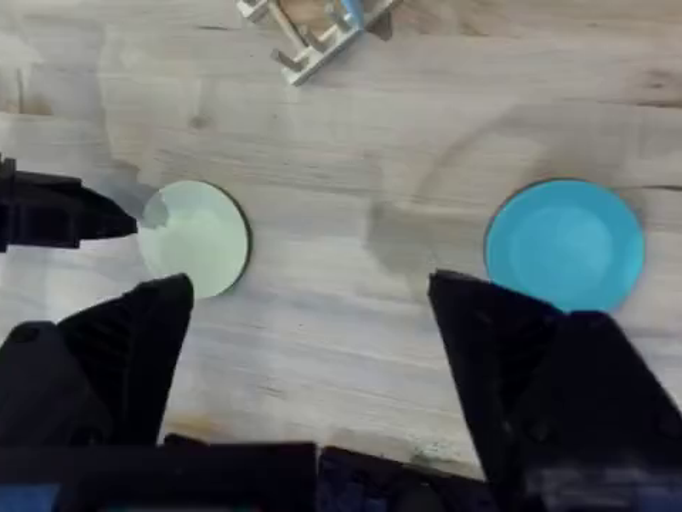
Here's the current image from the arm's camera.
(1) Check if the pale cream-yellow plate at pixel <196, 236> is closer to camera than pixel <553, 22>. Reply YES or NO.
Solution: NO
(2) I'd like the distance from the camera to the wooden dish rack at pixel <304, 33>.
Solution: around 43.5 centimetres
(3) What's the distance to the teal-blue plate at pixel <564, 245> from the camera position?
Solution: around 42.7 centimetres
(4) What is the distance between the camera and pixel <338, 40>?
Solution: around 42.7 centimetres
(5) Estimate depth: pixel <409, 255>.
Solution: around 45.9 centimetres
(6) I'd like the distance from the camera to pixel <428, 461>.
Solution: around 48.9 centimetres
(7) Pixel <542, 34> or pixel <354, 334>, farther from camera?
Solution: pixel <354, 334>
